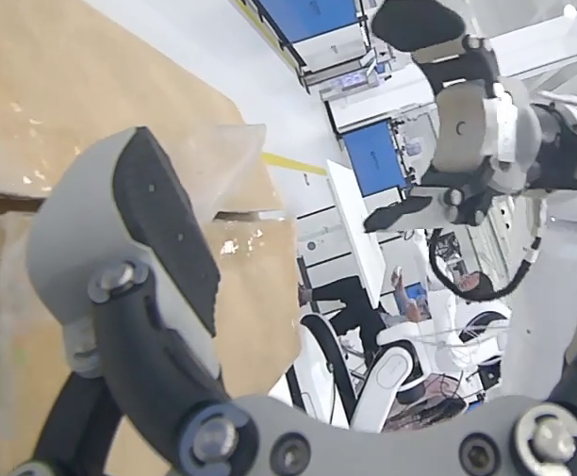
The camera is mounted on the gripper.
Q: The surface at (x=393, y=346) is how far from the surface at (x=265, y=254)? Roughly is fine.
A: approx. 185 centimetres
Q: From the camera's point of view, is the surface at (x=265, y=254) more than 30 centimetres away?
A: yes
Q: Let me check the distance from the surface at (x=49, y=156) to the surface at (x=169, y=379). Roughly is fine.
A: approx. 12 centimetres
Q: is the surface at (x=508, y=151) closer than 20 centimetres to the camera
A: no
Q: Along the viewing direction, how far away is the surface at (x=169, y=379)? Roughly is fine.
A: approx. 8 centimetres
Q: What's the camera's distance to the surface at (x=49, y=156)? Roughly is fine.
A: approx. 17 centimetres
